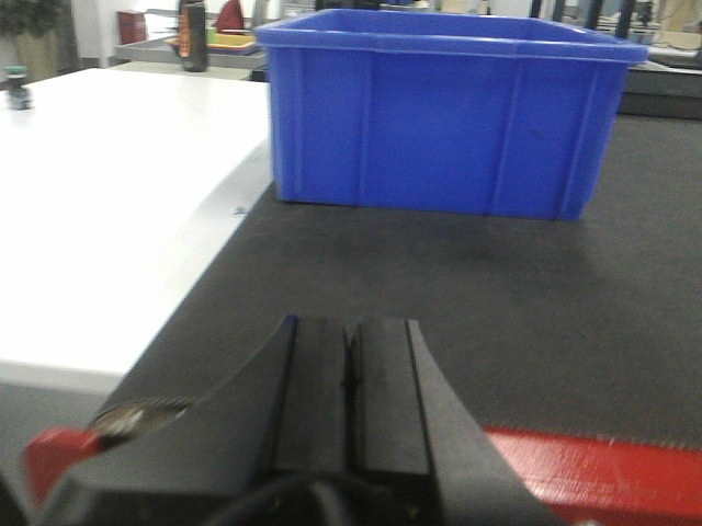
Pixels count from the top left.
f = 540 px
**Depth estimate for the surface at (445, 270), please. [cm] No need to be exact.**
roughly 44 cm

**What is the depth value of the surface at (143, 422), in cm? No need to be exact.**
roughly 26 cm

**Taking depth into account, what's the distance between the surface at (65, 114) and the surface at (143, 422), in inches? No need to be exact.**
roughly 35 in

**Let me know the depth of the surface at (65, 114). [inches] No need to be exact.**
roughly 39 in

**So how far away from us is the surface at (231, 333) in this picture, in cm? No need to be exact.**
roughly 36 cm

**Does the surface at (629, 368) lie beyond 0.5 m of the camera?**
no

